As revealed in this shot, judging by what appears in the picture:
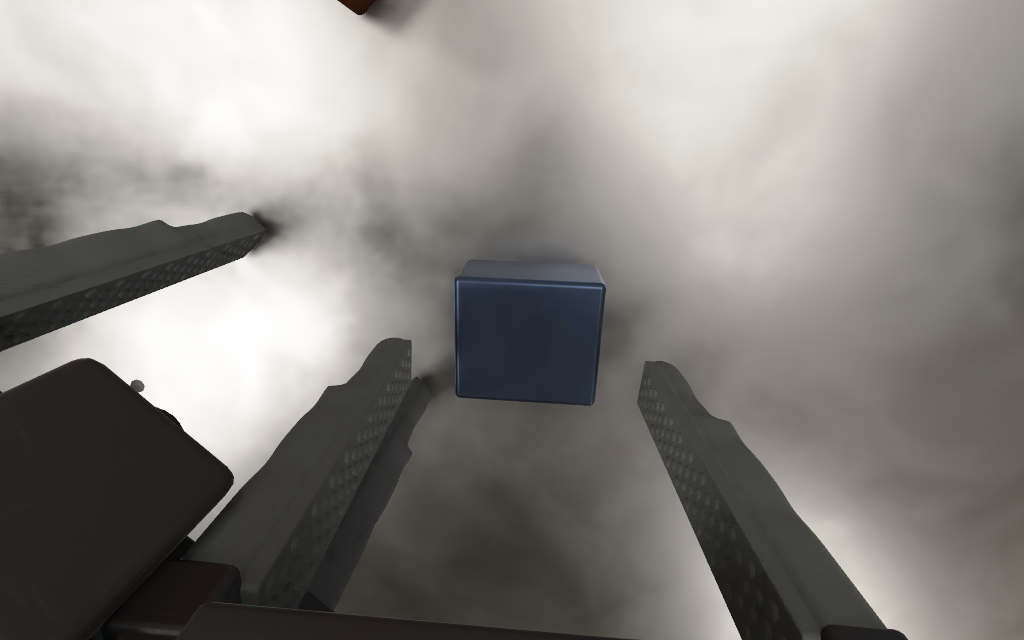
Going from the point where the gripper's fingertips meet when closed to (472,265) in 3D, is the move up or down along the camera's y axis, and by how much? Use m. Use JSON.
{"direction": "up", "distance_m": 0.038}

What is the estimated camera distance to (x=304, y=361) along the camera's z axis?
0.204 metres

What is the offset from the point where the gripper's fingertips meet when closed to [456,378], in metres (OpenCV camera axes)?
(-0.025, 0.003, 0.001)

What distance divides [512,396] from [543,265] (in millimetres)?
49

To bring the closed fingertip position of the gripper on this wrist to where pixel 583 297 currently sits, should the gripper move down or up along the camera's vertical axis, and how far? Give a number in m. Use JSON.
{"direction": "up", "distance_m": 0.025}

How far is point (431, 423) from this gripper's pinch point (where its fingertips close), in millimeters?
64

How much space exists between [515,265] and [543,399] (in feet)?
0.162

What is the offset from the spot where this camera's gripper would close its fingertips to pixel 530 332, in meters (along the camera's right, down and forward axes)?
(0.001, -0.014, -0.007)

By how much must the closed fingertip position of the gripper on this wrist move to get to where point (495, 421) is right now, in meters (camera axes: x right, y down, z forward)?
(-0.012, 0.026, 0.039)

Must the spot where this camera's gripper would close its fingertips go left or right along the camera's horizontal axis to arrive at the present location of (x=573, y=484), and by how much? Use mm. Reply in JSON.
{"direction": "right", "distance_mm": 23}

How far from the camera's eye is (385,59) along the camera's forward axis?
16.3cm

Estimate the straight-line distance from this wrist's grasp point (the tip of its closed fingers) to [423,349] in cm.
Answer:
5.2

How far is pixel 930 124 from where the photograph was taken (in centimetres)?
15.8

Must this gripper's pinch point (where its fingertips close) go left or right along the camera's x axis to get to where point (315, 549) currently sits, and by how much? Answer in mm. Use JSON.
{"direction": "left", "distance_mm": 43}

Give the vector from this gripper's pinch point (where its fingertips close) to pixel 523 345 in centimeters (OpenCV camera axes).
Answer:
(-0.1, -0.9, -0.6)

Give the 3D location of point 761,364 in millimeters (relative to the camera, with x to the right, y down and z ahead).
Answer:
(99, 18, 189)

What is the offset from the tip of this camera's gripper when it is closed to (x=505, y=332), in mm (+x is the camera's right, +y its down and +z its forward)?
(-7, -14, -7)

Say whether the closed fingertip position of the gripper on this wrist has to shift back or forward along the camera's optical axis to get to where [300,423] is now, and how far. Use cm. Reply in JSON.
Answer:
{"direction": "back", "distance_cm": 5.7}

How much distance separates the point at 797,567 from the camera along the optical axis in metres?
0.081

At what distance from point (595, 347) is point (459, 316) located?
0.047 metres
